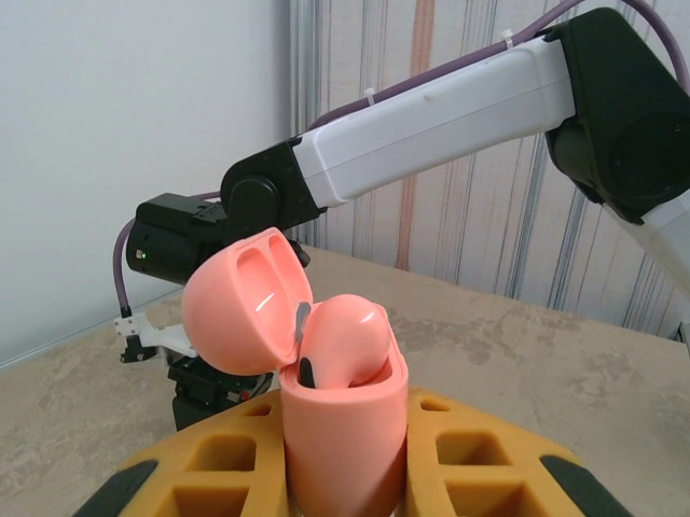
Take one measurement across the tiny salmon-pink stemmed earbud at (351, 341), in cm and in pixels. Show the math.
Physical size ≈ 1.5 cm
Edges: (302, 341), (390, 341)
Size in pixels = 390 - 302 = 88 px
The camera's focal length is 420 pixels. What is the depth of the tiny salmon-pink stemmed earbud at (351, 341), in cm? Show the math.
Distance from the camera = focal length × physical size / size in pixels = 420 × 1.5 / 88 = 7.2 cm
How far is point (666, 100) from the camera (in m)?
0.24
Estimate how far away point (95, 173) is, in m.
0.63
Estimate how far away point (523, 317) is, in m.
0.65
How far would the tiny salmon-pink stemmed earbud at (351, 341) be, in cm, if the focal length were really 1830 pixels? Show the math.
Distance from the camera = focal length × physical size / size in pixels = 1830 × 1.5 / 88 = 31.2 cm
